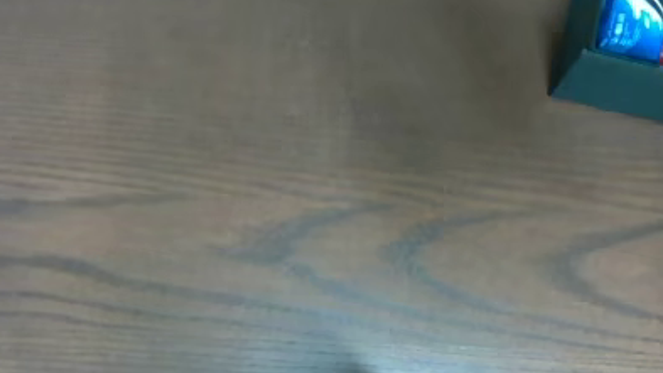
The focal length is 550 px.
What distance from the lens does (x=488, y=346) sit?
36.0 centimetres

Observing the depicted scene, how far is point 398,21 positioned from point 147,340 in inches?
11.47

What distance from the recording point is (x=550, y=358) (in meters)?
0.35

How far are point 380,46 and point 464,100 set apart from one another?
0.242 feet

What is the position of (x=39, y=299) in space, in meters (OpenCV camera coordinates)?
(-0.206, 0.081, 0.407)

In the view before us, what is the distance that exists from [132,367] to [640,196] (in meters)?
0.38

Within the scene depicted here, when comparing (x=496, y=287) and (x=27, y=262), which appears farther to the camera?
(x=27, y=262)

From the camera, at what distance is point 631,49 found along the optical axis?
309mm

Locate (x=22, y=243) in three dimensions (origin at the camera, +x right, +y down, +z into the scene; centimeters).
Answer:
(-22.0, 4.2, 41.6)

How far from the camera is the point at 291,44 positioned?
41.9 cm

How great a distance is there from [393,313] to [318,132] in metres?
0.14

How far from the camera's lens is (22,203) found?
1.384ft

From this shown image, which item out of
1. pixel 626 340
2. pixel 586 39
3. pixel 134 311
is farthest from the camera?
pixel 134 311

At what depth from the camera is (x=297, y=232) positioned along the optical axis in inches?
15.44

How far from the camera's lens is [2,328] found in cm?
40.7

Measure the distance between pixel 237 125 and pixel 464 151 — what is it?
16.6 centimetres

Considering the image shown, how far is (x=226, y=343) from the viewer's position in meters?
0.38

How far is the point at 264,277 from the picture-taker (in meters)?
0.39

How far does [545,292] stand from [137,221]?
0.962 ft

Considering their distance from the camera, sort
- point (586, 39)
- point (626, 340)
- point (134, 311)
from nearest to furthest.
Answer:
point (586, 39) < point (626, 340) < point (134, 311)

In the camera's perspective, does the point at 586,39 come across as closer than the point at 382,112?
Yes

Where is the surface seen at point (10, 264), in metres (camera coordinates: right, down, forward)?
(-0.228, 0.057, 0.415)

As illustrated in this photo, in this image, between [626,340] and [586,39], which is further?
[626,340]
